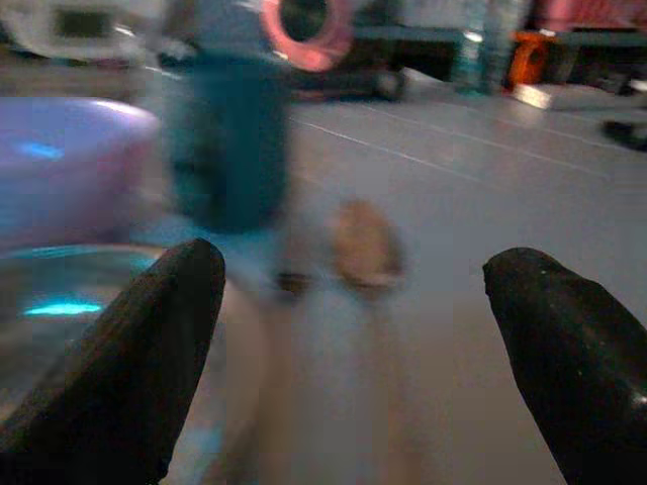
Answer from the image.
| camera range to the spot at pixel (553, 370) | 6.9 centimeters |
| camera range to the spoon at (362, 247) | 20.4 centimeters |
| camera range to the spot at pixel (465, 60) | 58.8 centimeters |
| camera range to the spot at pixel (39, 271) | 15.6 centimeters |
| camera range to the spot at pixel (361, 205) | 23.4 centimeters |
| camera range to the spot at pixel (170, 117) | 19.2 centimeters |
